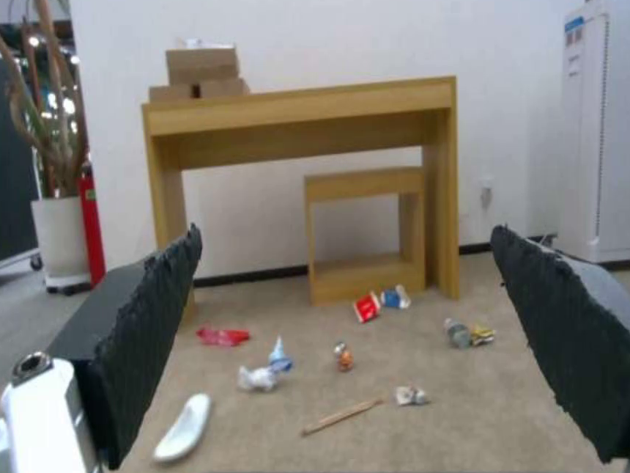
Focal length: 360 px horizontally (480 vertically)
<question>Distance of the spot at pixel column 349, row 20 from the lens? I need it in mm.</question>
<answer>~2067 mm</answer>
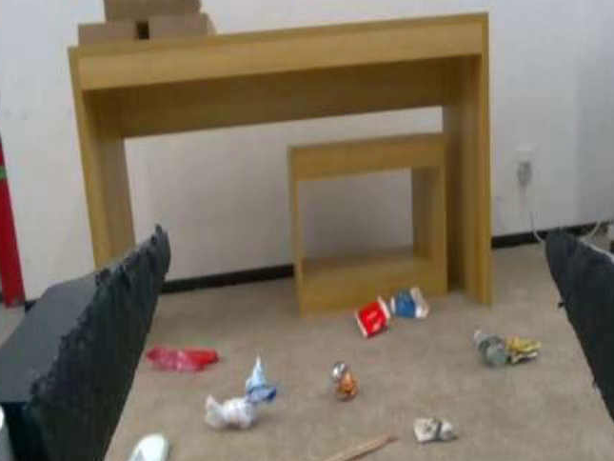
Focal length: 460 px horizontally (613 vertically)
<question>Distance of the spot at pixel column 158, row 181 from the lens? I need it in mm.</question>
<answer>~2101 mm</answer>
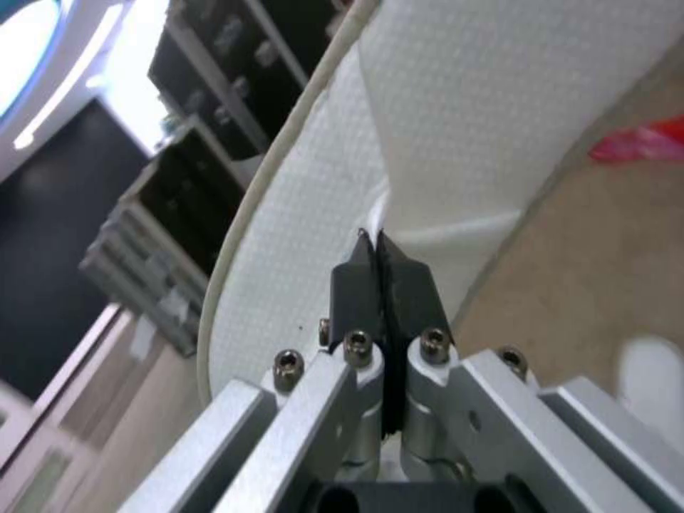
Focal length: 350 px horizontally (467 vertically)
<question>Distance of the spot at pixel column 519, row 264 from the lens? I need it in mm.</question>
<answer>~790 mm</answer>
